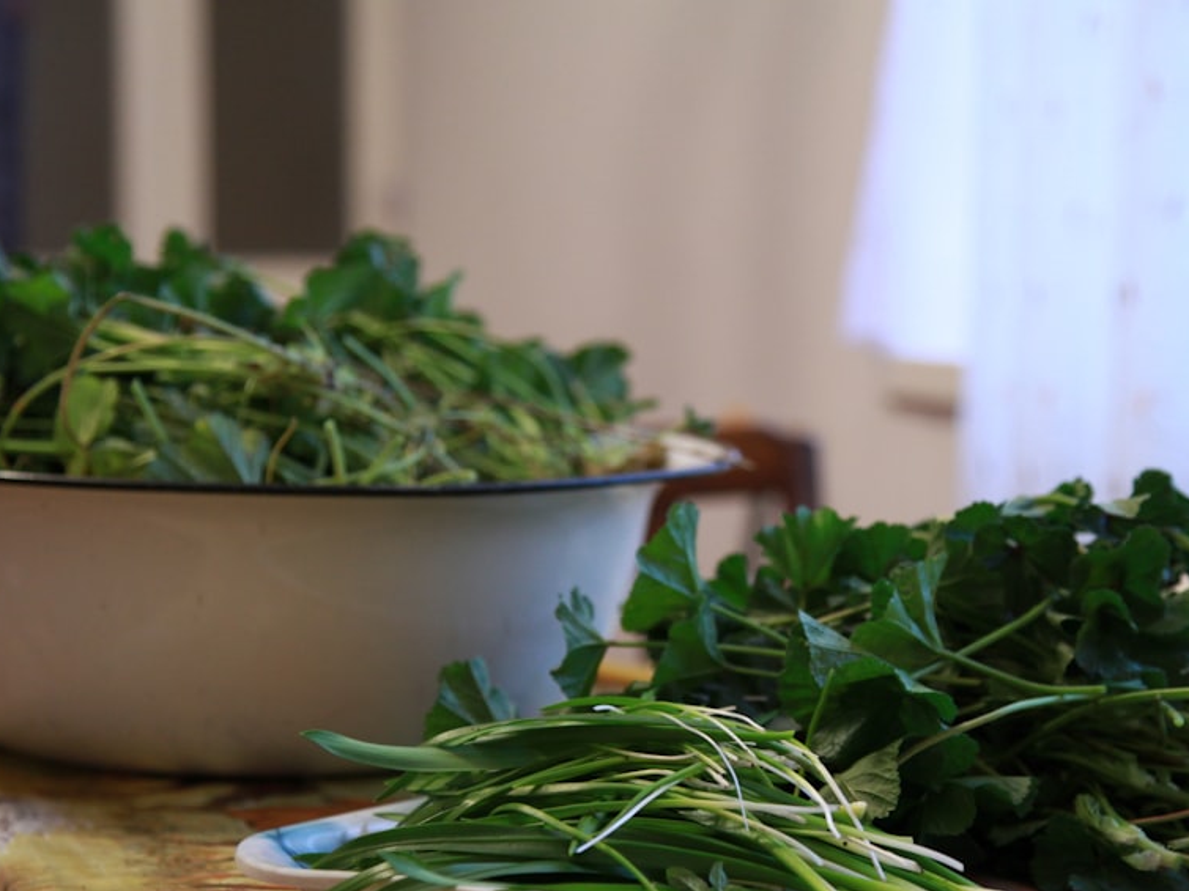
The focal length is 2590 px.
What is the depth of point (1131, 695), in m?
0.869
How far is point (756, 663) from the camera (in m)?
0.961
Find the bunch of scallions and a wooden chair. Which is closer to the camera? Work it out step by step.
Bunch of scallions: pixel (652, 824), depth ≈ 79.8 cm
Wooden chair: pixel (753, 477), depth ≈ 206.9 cm
Depths: 79.8 < 206.9
Closer to the camera: bunch of scallions
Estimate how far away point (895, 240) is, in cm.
242.0
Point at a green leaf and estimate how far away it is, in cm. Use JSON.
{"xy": [1101, 871], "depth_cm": 86.5}
